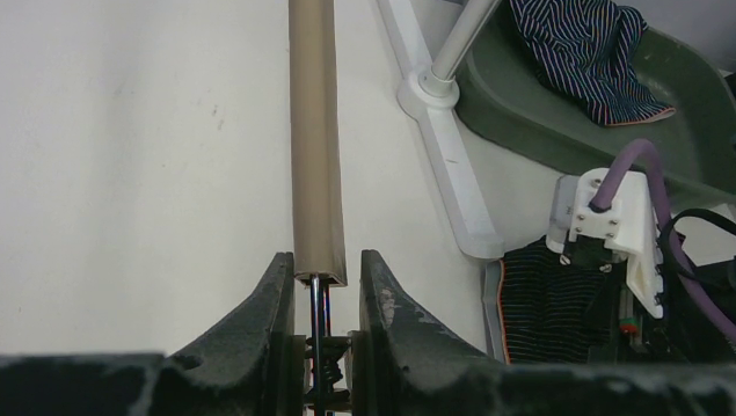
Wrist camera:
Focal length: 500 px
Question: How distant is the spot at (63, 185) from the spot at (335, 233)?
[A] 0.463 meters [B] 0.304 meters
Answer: B

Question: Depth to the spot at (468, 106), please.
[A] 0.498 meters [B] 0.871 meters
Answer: A

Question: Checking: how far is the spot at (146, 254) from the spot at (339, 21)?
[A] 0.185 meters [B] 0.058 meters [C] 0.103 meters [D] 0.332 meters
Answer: D

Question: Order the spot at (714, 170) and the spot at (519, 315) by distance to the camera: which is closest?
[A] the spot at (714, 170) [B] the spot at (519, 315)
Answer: B

